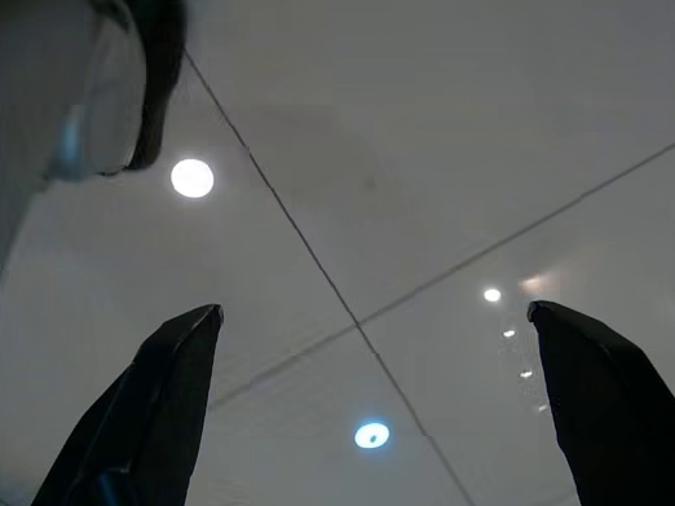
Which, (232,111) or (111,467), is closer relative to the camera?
(111,467)

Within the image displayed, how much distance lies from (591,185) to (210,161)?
1.693 ft

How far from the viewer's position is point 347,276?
2.315 ft

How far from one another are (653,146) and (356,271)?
1.479ft

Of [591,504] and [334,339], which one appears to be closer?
[591,504]

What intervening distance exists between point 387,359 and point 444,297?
0.12m

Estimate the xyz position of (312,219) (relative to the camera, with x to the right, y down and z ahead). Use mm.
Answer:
(-32, -43, 668)

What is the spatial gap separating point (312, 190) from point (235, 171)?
96 millimetres

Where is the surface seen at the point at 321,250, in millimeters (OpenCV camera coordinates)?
(-21, -4, 687)

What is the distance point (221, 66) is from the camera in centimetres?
57.6

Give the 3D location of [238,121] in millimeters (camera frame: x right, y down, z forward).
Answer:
(-115, -154, 602)

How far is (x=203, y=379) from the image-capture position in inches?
4.02

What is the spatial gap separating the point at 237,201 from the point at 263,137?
3.36 inches

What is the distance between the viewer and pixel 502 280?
749 mm

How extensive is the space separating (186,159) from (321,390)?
1.254ft

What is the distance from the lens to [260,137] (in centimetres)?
61.4

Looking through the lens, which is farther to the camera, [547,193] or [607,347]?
[547,193]

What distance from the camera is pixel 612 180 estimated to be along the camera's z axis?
2.390ft

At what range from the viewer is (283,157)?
62.7cm

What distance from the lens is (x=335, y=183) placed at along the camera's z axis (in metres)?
0.65

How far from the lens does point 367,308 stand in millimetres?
726
